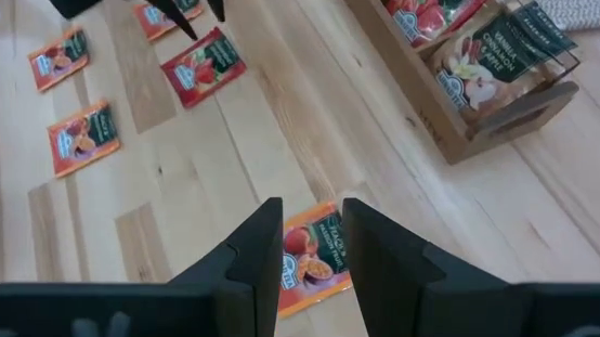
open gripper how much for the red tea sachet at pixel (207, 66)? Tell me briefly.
I'd put it at 7.4 centimeters.
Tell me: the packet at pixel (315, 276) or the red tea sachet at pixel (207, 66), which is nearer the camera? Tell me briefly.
That would be the packet.
